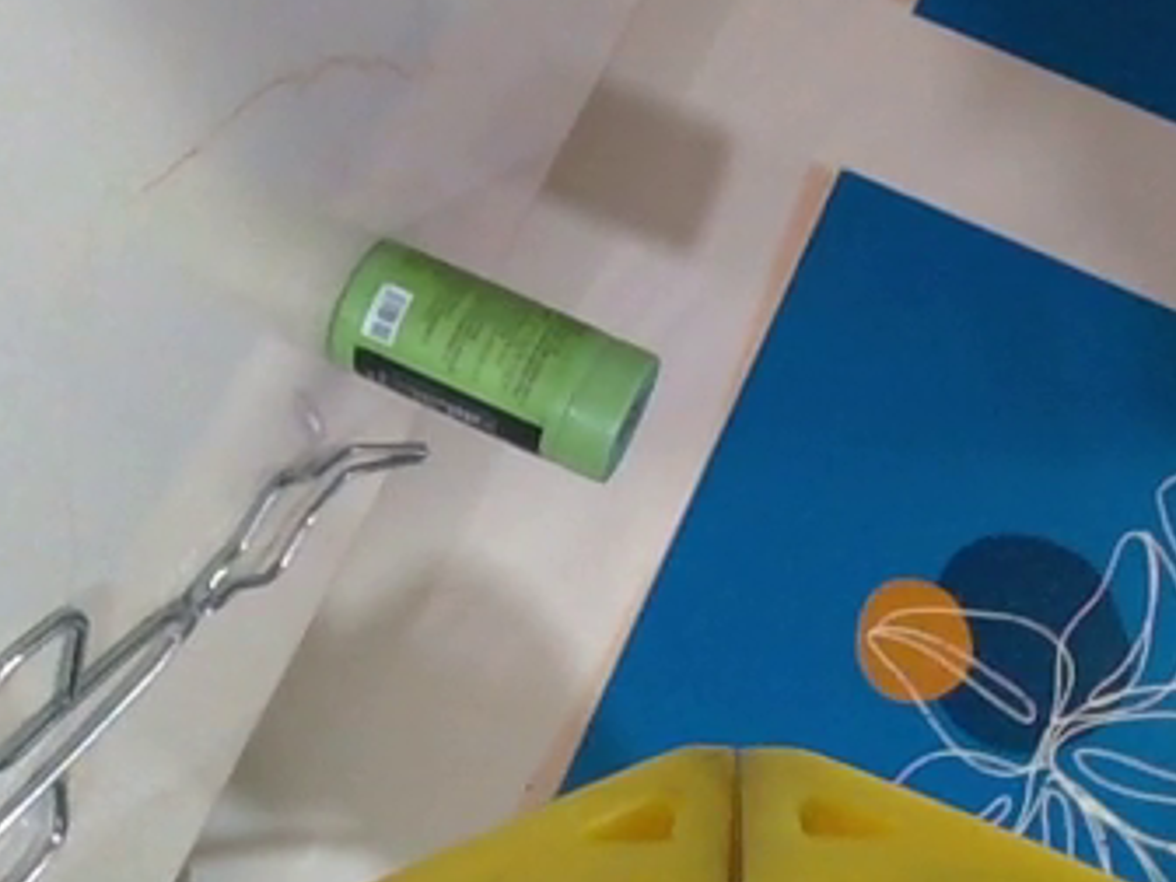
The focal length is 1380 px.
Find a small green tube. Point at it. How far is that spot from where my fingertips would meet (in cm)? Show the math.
Where the fingertips would meet: at (741, 811), depth: about 9.3 cm
Small green tube: at (439, 334), depth: about 46.9 cm
Forward = object depth - fingertip depth = 46.9 - 9.3 = 37.6 cm
Right of the fingertips: about -9.6 cm
Down from the fingertips: about -2.3 cm
Distance = sqrt(forward^2 + right^2 + down^2) = sqrt(37.6^2 + (-9.6)^2 + (-2.3)^2) = 38.9 cm
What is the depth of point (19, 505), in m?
0.33
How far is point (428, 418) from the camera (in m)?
0.72
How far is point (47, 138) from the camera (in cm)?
27.8
